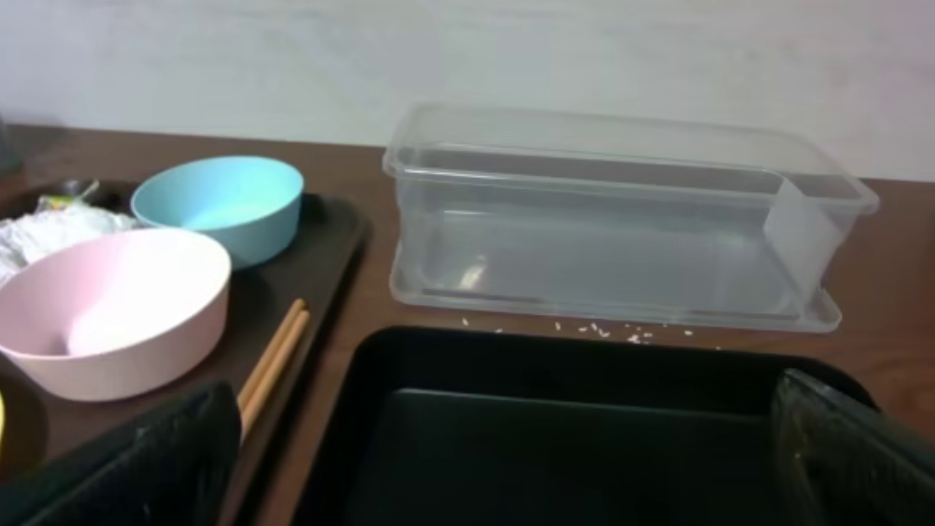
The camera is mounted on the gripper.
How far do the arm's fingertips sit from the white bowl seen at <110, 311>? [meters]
0.343 m
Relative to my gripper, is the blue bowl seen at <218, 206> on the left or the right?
Left
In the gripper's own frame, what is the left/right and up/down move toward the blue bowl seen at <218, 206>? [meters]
0.232 m to the left; 0.101 m down
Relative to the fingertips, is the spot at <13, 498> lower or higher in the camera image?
Lower
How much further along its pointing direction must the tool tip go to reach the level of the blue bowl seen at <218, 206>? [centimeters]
34.1 cm
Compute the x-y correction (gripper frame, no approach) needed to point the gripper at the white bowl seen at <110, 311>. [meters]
0.244 m to the left; 0.118 m down
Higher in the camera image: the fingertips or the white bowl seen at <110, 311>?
The white bowl seen at <110, 311>
